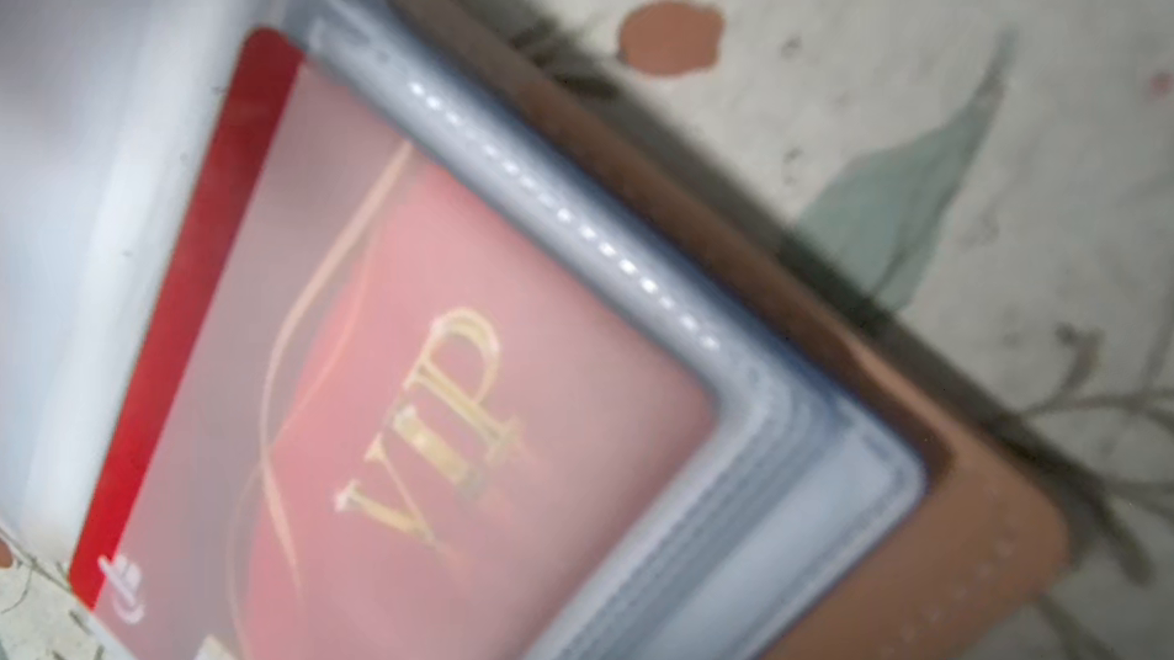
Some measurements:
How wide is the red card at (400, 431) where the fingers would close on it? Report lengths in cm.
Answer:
5.4cm.
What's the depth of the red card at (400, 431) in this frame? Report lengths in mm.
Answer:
84mm.
